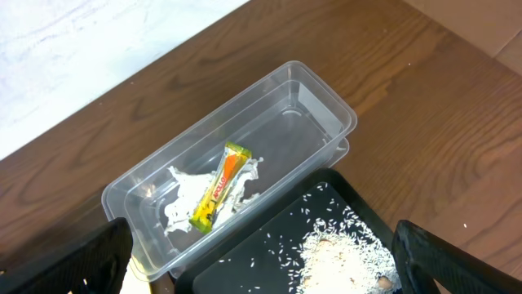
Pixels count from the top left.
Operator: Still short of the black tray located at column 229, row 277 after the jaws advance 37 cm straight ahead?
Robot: no
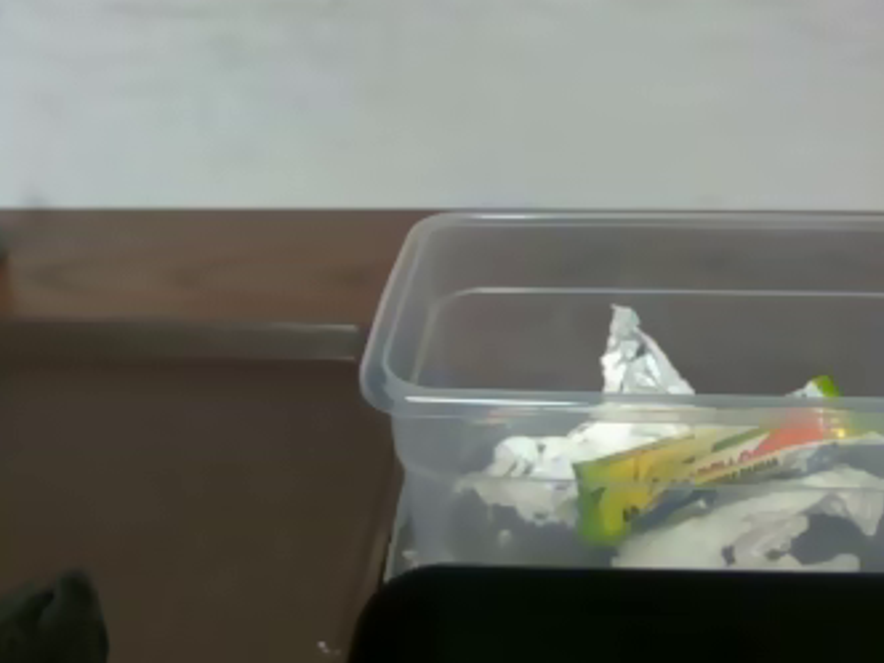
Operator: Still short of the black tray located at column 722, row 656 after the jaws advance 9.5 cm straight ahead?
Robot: yes
